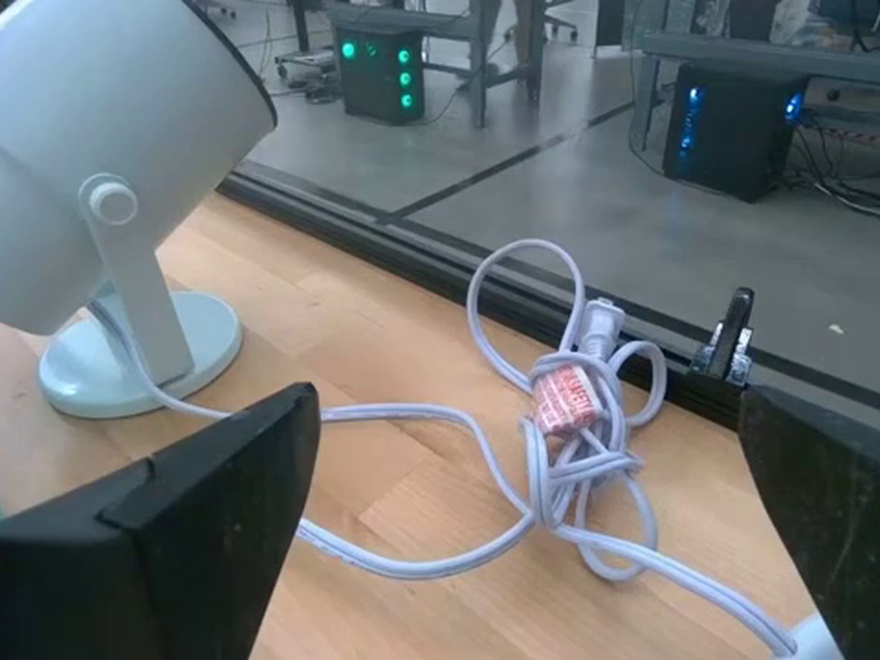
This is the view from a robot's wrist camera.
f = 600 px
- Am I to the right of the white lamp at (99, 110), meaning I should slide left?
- yep
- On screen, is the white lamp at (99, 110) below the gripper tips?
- nope
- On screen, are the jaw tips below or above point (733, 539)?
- above
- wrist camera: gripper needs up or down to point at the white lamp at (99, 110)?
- up
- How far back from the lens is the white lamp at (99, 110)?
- 23.9 cm
